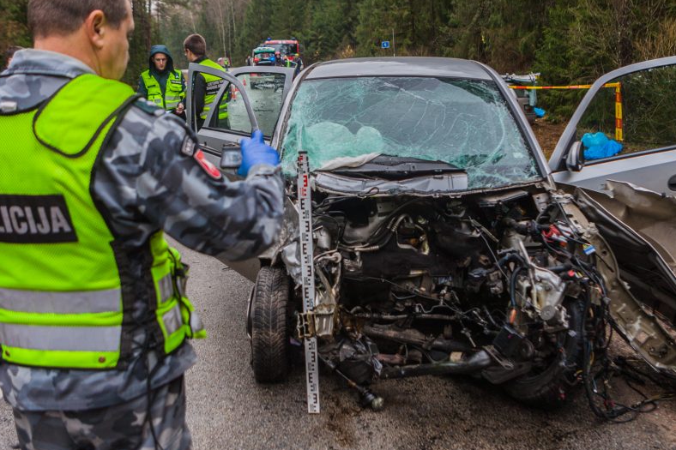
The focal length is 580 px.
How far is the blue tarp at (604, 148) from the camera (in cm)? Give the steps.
Opposite edges: (582, 146), (622, 146)
True size ≈ 31.4 cm
Size in pixels = 622 - 582 = 40 px
Depth = focal length × true size / size in pixels = 580 × 31.4 / 40 = 455.3 cm
